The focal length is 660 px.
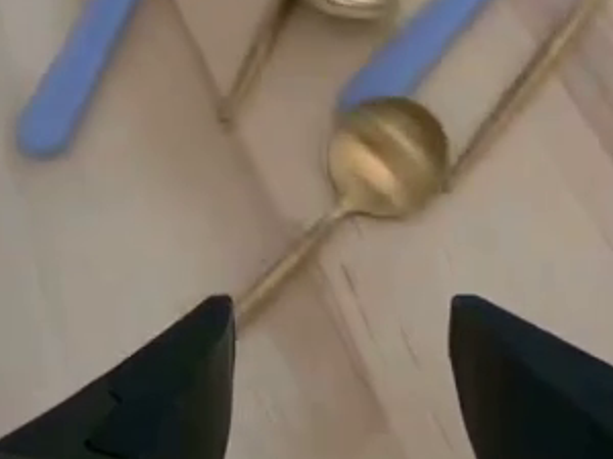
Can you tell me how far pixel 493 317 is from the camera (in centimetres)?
9.8

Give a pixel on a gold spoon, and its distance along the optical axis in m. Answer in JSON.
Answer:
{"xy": [387, 160], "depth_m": 0.211}

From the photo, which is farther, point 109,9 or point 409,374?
point 109,9

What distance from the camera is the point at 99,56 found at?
234 millimetres

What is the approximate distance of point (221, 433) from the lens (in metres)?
0.092

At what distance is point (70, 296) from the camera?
21.1 cm

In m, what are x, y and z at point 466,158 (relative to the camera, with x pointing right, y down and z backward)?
(0.054, -0.024, -0.226)

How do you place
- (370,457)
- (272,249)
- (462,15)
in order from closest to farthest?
(370,457), (272,249), (462,15)

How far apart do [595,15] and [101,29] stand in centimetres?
18.3

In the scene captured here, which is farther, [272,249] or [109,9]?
[109,9]

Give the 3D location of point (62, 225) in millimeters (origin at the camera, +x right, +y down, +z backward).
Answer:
(-81, -1, -218)

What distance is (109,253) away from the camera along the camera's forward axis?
215 millimetres

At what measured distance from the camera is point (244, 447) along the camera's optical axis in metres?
0.197

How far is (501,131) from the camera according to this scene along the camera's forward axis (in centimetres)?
23.0

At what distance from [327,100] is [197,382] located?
6.76 inches

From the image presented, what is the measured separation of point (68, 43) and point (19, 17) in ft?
0.088

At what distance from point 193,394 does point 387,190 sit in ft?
0.487

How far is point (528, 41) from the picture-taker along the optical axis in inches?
9.51
